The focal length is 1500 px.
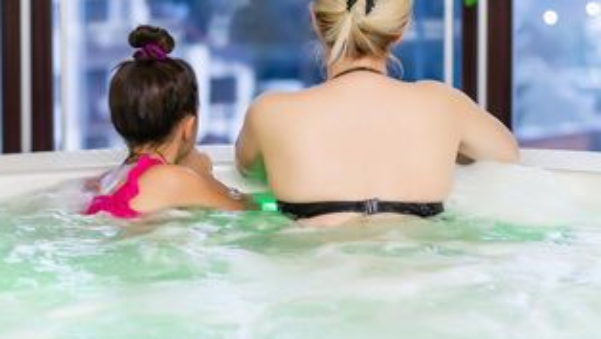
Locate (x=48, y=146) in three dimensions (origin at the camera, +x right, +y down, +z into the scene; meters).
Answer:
(-0.78, -0.07, 4.66)

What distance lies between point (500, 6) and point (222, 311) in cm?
315

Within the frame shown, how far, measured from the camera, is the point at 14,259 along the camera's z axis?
217 centimetres

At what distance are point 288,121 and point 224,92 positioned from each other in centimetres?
283

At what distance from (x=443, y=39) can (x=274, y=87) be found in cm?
69

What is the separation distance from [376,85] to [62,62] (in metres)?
2.44

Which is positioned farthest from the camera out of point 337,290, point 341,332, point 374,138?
point 374,138

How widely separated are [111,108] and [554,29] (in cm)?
282

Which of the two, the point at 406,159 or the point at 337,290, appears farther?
the point at 406,159

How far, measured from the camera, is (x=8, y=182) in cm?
279

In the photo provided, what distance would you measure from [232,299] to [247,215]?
2.50 ft

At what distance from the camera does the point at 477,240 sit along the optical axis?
7.63 feet

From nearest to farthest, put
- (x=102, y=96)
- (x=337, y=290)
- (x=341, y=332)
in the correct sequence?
(x=341, y=332), (x=337, y=290), (x=102, y=96)

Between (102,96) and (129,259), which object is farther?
(102,96)

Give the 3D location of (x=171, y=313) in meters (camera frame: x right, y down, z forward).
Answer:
(-0.14, 0.16, 1.67)

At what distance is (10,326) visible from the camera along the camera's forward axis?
1592mm

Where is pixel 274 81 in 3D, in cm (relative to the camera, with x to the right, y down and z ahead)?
(-9, -31, 530)

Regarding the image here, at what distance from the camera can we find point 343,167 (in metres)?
2.44

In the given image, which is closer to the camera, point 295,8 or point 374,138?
point 374,138

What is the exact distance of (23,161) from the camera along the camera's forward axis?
2978 mm

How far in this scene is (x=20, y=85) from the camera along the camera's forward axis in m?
4.63

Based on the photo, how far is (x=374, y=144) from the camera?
8.02 feet

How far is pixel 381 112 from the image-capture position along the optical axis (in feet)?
8.00
